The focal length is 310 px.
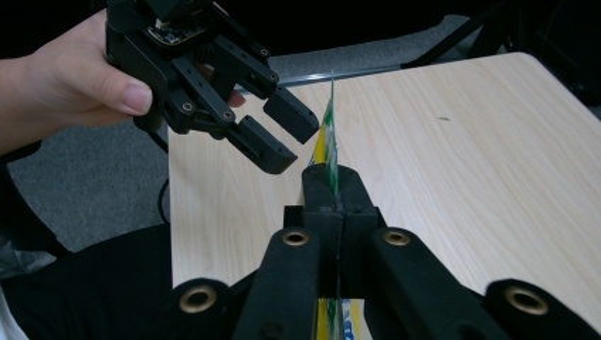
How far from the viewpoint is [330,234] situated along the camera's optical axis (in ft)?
0.27

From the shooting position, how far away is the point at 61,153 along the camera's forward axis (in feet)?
3.69

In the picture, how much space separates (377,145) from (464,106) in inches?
6.10

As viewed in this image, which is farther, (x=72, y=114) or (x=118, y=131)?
(x=118, y=131)

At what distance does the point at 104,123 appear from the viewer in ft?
0.79

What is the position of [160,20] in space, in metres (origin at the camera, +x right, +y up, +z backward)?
(-0.074, 0.079, -0.162)

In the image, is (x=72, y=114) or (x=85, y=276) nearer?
(x=72, y=114)

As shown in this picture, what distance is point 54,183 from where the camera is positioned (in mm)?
1066

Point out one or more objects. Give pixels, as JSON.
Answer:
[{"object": "thin pouch", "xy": [326, 133]}]

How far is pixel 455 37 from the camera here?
1.24 m

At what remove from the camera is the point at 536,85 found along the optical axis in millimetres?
477

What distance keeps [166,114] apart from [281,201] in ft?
0.68

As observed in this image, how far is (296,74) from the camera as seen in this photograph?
4.240ft

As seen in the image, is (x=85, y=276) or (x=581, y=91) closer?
(x=85, y=276)

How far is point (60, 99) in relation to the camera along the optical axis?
20.3 cm

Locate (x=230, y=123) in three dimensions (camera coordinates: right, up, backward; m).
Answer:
(-0.040, 0.026, -0.178)

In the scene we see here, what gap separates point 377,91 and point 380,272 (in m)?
0.43

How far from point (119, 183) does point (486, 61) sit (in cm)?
111.5
